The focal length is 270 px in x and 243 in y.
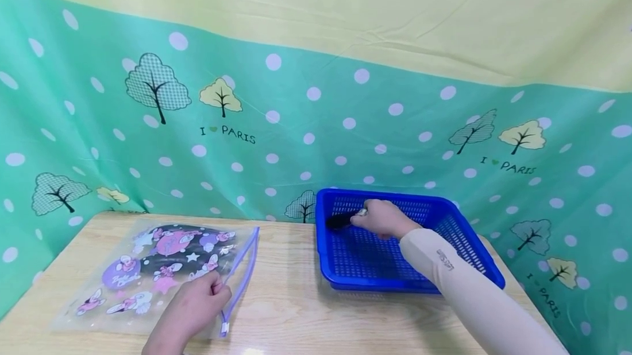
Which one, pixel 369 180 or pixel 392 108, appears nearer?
pixel 392 108

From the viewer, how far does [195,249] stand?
51.7cm

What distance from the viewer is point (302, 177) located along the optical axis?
23.98 inches

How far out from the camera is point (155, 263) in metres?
0.501

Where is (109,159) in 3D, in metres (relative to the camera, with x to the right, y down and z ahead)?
(-0.424, -0.040, 0.536)

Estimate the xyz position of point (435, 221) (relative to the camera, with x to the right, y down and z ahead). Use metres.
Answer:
(0.303, 0.122, 0.685)

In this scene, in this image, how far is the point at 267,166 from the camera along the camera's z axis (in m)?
0.557

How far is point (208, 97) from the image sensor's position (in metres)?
0.475

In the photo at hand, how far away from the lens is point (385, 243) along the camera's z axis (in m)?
0.659

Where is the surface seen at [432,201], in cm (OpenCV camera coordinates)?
(29.6, 6.8, 68.7)

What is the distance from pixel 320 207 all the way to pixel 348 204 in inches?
4.67

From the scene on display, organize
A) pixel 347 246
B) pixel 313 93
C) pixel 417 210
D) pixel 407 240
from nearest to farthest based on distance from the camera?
pixel 407 240 → pixel 313 93 → pixel 347 246 → pixel 417 210

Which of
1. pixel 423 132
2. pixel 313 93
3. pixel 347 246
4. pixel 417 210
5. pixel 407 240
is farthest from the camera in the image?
pixel 417 210

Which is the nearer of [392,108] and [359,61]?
[359,61]

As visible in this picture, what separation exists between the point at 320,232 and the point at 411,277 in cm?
23.8

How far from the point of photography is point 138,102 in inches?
17.46

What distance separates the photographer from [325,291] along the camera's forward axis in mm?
541

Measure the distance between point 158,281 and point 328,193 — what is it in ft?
1.298

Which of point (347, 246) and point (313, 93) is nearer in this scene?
point (313, 93)

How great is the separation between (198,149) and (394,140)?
394mm

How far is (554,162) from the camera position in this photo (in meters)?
0.574

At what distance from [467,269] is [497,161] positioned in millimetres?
342

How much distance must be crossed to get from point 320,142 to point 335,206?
7.77 inches
